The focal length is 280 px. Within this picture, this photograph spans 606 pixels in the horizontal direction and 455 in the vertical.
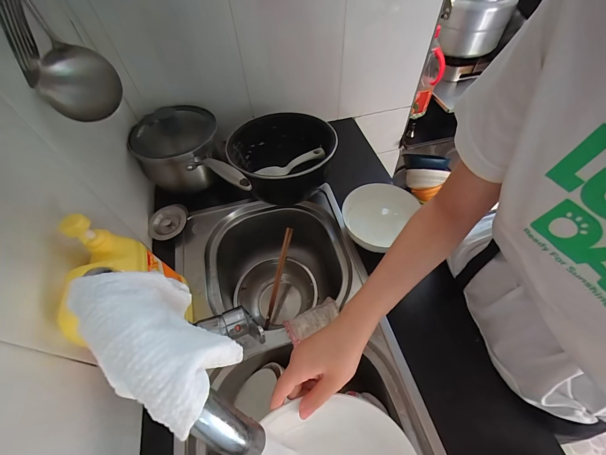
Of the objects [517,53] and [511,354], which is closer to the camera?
[517,53]

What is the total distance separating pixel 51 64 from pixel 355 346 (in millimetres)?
487

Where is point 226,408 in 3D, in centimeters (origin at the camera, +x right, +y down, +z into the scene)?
(-4.9, 11.4, 17.6)

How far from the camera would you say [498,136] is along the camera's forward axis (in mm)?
260

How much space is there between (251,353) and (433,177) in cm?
110.6

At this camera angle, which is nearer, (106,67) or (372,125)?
(106,67)

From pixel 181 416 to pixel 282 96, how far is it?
0.864 metres

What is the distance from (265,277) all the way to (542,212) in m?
0.561

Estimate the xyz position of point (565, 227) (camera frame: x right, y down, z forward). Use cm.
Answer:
(22.5, 0.0, 23.9)

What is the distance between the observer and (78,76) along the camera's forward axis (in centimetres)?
34.6

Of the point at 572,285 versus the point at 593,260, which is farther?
the point at 572,285

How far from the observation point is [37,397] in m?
0.463

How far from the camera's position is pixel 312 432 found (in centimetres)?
32.2

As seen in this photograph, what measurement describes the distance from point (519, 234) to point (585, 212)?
63 mm

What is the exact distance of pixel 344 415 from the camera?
322 mm

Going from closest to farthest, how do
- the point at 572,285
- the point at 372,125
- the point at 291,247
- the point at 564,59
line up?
the point at 564,59 → the point at 572,285 → the point at 291,247 → the point at 372,125

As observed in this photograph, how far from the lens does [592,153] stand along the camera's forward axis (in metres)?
0.204

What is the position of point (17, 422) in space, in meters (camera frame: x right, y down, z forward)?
(-0.450, 0.307, 0.438)

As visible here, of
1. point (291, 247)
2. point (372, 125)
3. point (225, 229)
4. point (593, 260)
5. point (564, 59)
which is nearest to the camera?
point (564, 59)

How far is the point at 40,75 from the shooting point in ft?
1.086

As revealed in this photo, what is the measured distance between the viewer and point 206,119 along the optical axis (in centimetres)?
62.6

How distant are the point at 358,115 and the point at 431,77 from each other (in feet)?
0.997

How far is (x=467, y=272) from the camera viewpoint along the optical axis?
18.72 inches
